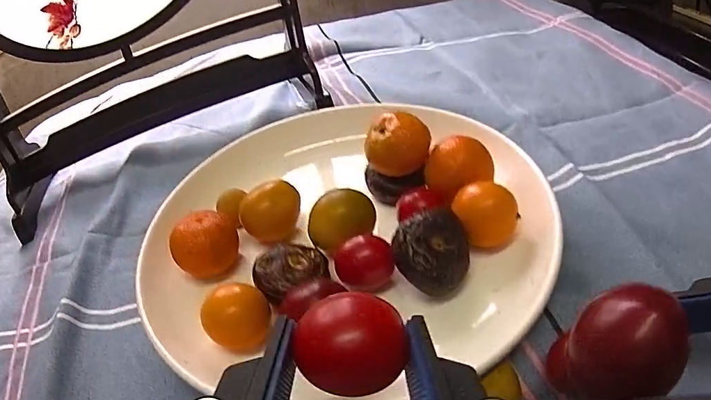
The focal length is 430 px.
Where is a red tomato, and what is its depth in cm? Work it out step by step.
Pixel: (351, 342)
Edge pixels: (295, 344), (407, 344)
Span in the image = 407 - 295 = 112 px
Real span: about 2.9 cm
Depth = focal length * real span / span in the image = 430 * 2.9 / 112 = 11.1 cm
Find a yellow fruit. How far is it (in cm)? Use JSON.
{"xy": [502, 382], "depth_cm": 16.7}
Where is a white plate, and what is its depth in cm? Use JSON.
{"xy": [522, 282], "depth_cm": 20.9}
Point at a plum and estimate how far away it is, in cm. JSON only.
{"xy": [626, 344], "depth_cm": 9.6}
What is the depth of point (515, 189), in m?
0.255
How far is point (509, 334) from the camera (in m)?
0.170
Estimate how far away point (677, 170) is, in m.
0.273
